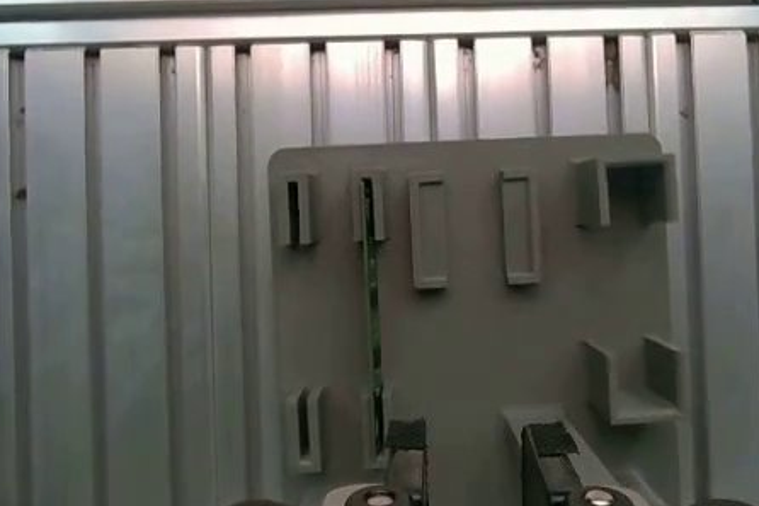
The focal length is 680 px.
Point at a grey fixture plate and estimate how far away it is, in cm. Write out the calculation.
Position in the image: (525, 293)
Endpoints: (279, 356), (667, 342)
Span in the image = √((667 − 279)² + (356 − 342)²) = 388 px
Physical span ≈ 19.8 cm
Distance from the camera = focal length × physical span ÷ span in the image = 680 × 19.8 ÷ 388 = 34.7 cm
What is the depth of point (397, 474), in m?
0.12
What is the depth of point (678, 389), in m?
0.32
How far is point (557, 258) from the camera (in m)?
0.35
